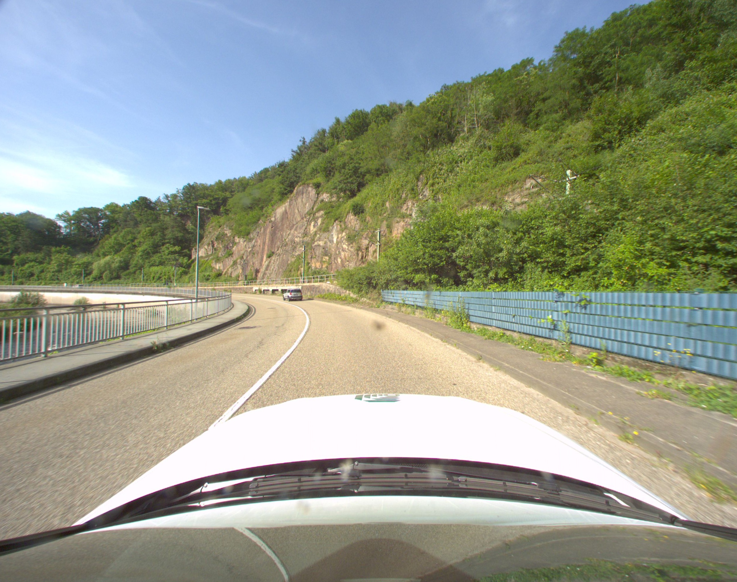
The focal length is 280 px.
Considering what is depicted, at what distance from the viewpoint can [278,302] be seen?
33.9 m

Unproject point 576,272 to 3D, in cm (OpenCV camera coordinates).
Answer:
(801, -66, 1089)

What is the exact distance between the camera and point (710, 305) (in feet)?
11.2

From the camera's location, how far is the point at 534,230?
1237 centimetres

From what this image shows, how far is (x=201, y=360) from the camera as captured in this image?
685 cm

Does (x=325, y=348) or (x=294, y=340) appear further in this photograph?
(x=294, y=340)

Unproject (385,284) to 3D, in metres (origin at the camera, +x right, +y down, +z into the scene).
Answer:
(0.86, -0.34, 20.11)

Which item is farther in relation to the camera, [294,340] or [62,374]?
[294,340]

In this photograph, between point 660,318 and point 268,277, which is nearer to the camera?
point 660,318

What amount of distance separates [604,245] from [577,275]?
1554 mm

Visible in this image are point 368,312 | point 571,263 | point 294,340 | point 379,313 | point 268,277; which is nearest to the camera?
point 294,340

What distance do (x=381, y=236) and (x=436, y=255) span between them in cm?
2694

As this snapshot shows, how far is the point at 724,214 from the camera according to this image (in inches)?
285

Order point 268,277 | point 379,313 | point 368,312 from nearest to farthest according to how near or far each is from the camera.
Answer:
1. point 379,313
2. point 368,312
3. point 268,277

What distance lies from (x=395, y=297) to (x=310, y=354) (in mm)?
12329

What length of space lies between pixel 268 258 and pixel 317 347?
74.8 metres

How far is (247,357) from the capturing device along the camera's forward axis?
694 cm

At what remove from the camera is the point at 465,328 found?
9.36 metres

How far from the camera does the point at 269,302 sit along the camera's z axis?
1406 inches

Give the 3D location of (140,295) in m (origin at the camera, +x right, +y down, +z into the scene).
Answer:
(-61.63, 1.67, 72.90)

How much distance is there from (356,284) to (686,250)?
2289 centimetres

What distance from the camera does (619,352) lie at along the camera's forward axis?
15.1ft

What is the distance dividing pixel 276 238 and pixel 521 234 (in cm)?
7410
